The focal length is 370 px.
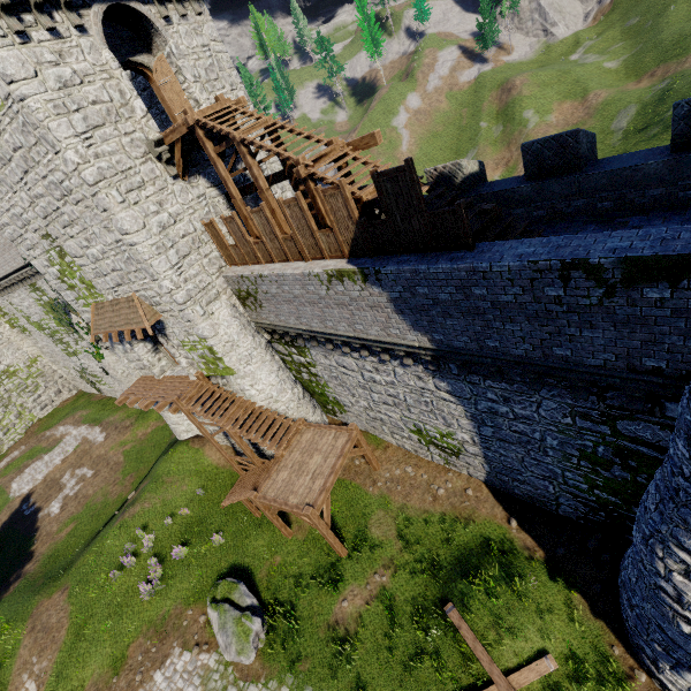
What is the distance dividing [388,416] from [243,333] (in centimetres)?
748

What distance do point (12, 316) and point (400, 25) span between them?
84093 mm

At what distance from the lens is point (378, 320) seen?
1124 centimetres

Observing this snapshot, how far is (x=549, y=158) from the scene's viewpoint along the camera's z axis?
375 inches

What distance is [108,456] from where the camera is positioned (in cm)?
2819

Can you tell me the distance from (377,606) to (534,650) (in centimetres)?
503

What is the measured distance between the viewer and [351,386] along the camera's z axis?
653 inches

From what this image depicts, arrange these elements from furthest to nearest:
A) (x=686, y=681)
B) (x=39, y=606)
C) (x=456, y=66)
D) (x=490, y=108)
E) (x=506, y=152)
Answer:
(x=456, y=66) > (x=490, y=108) > (x=506, y=152) > (x=39, y=606) > (x=686, y=681)

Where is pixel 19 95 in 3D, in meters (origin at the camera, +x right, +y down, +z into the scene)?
(-10.04, -7.69, 11.31)

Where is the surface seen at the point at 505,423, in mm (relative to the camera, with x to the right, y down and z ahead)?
(4909, 2406, 11374)

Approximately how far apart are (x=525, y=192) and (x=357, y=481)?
522 inches

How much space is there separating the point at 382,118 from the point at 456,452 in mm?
68262

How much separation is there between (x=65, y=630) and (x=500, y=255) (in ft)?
77.8

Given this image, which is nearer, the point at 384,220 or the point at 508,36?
the point at 384,220

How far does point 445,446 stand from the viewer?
48.2ft

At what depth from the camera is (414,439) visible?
1606 centimetres

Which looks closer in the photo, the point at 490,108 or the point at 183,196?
the point at 183,196

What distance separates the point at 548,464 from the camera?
446 inches

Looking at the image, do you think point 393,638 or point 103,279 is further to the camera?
point 103,279

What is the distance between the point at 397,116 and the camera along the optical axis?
65.2 meters

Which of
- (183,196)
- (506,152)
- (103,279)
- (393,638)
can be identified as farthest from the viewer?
(506,152)

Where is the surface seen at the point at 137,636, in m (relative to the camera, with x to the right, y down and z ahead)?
(-9.04, 12.67, 15.68)

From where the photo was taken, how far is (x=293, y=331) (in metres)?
15.7
